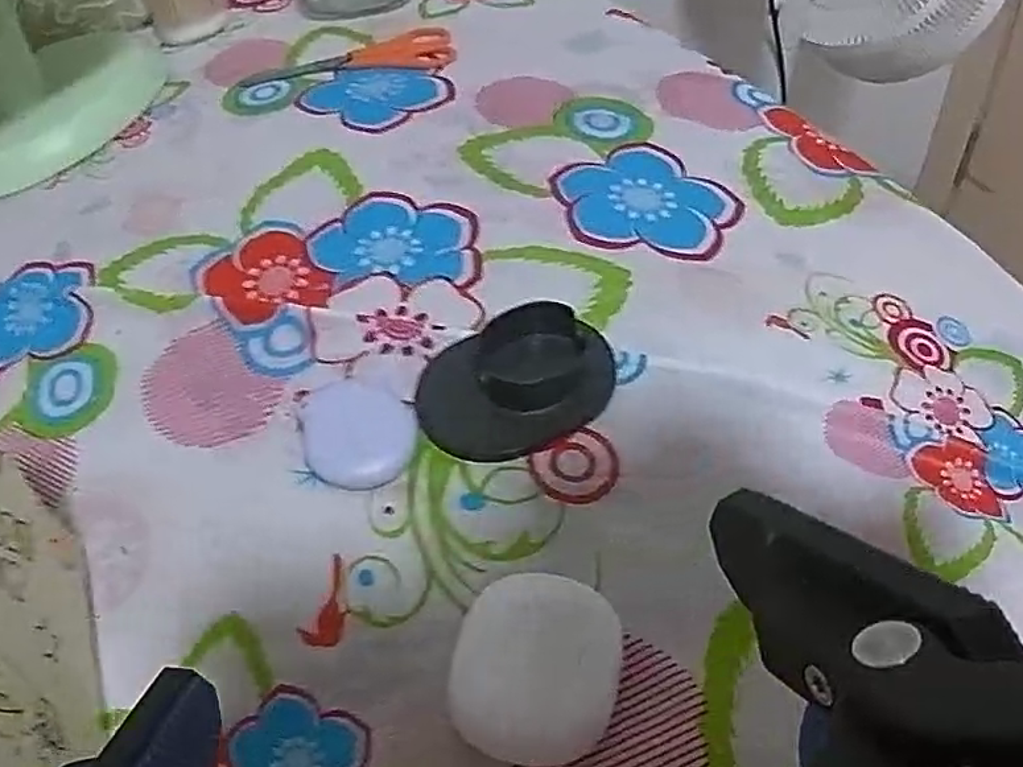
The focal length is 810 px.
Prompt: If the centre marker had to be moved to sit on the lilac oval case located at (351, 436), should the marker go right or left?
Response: Left.

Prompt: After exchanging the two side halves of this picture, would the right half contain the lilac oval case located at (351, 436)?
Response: Yes.

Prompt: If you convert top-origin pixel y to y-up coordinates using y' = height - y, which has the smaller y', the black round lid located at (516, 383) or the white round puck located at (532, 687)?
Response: The white round puck.

